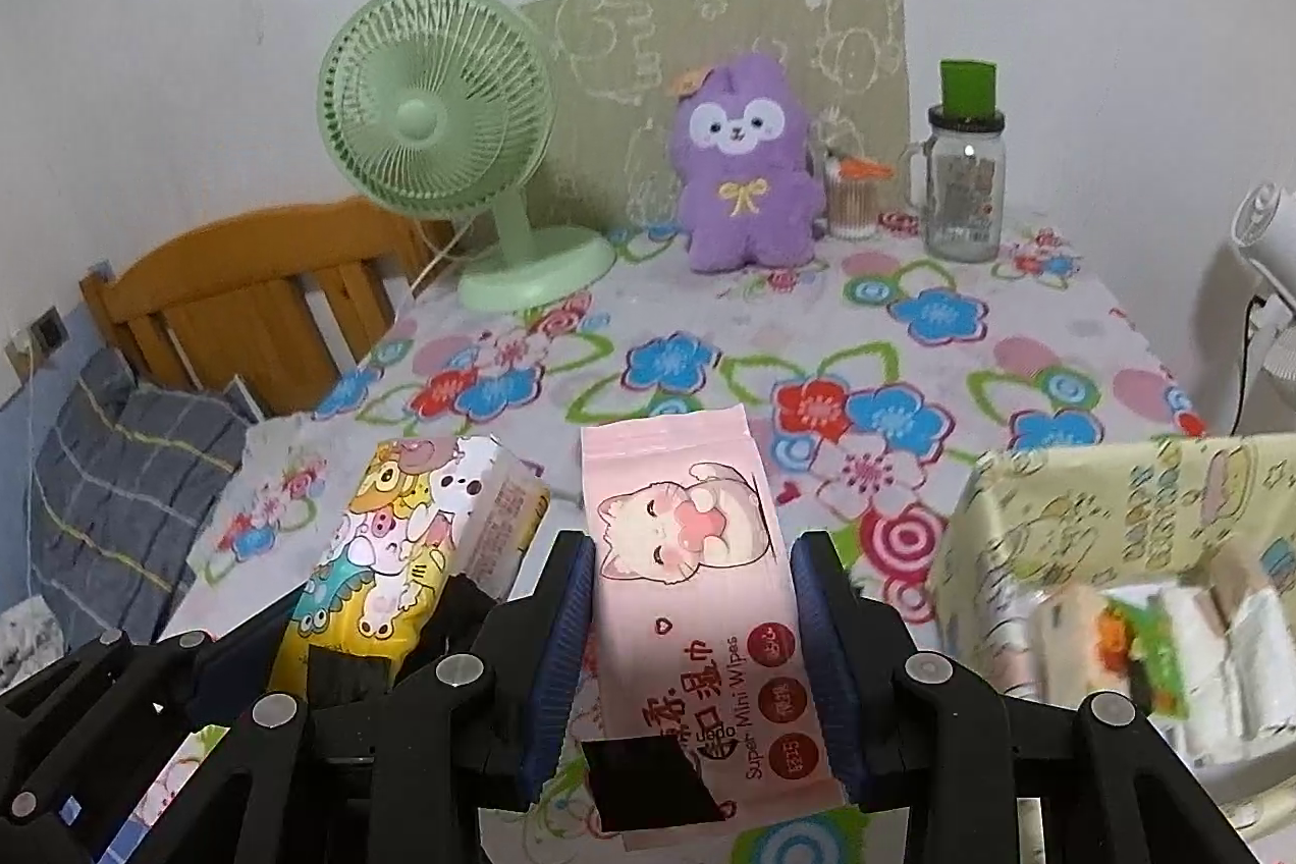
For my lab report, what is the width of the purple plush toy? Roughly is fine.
That'd be about 0.13 m.
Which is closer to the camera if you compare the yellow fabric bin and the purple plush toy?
Going with the yellow fabric bin.
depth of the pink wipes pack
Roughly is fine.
I'd say 0.12 m.
